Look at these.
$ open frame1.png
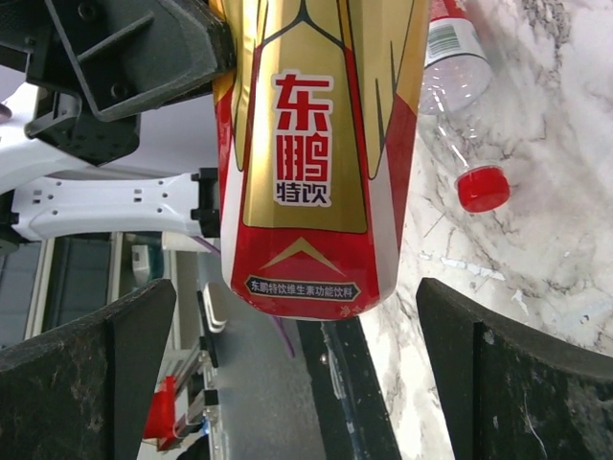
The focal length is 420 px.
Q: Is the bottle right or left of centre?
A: Right
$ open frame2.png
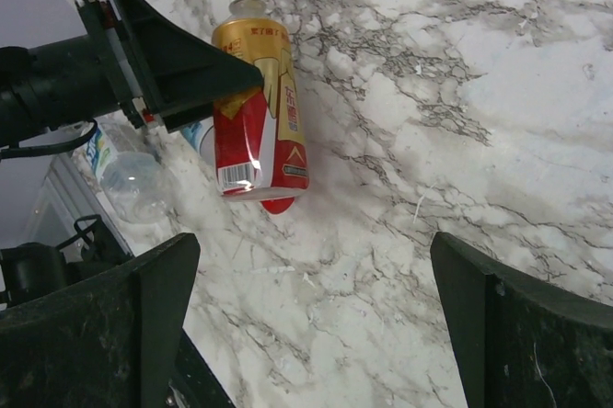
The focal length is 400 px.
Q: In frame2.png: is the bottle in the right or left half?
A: Left
